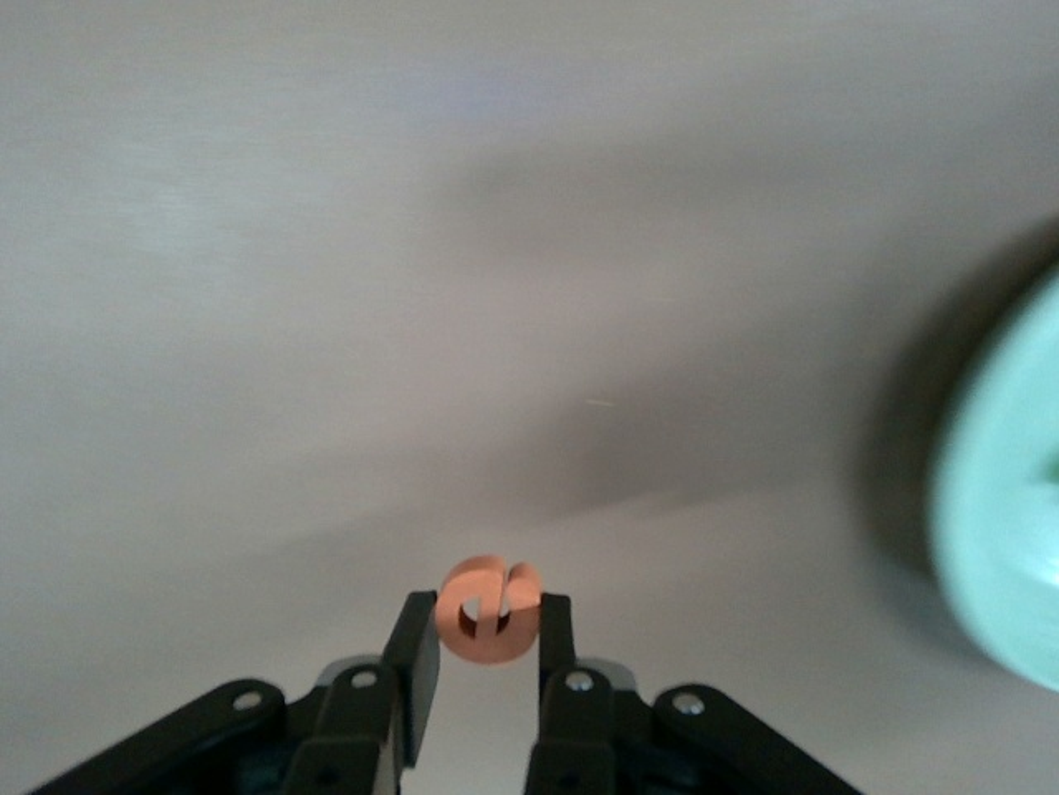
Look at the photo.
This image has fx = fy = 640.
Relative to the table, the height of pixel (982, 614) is 2.0 centimeters.
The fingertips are 7.1 centimeters off the table.
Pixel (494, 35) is 0.0 centimeters above the table.
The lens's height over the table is 20.7 centimeters.
